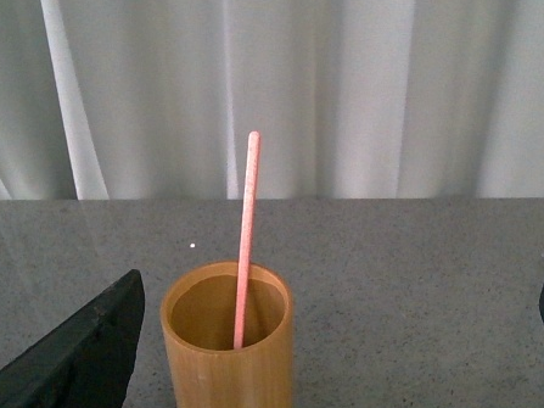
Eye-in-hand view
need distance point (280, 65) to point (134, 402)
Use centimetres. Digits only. 37.4
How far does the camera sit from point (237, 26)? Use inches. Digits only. 20.5
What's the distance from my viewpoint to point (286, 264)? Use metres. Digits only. 0.541
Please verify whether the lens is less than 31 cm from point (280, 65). no
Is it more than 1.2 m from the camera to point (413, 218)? no
